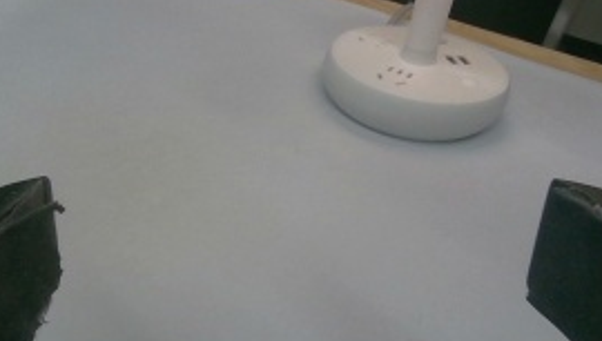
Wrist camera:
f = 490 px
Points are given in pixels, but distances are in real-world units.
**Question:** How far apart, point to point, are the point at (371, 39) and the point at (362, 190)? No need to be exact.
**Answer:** 5 inches

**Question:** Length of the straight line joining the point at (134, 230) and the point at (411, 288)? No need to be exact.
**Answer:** 5 inches

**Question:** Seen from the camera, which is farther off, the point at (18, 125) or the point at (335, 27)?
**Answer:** the point at (335, 27)

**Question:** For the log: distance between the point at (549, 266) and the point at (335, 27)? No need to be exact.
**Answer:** 15 inches

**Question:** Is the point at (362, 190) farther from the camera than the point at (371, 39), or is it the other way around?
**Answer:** the point at (371, 39)

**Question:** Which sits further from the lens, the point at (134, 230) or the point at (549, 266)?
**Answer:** the point at (134, 230)

